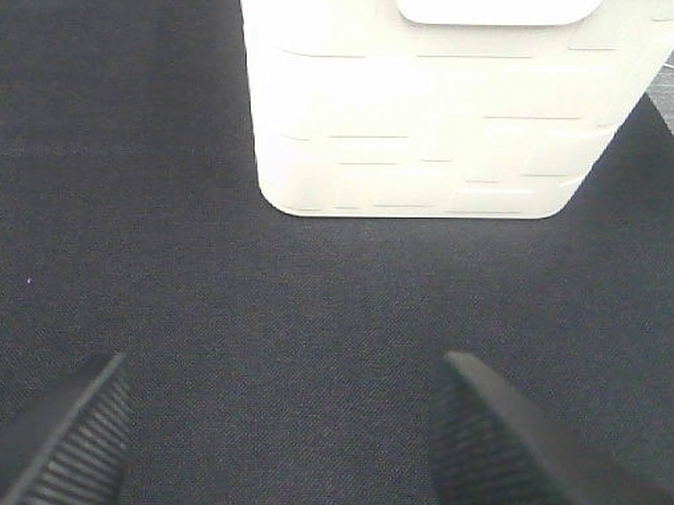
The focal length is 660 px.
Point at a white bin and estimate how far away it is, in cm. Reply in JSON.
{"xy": [439, 106], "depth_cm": 36.4}
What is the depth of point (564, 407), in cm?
36.9
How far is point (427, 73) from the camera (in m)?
0.344
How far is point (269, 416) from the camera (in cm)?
36.2
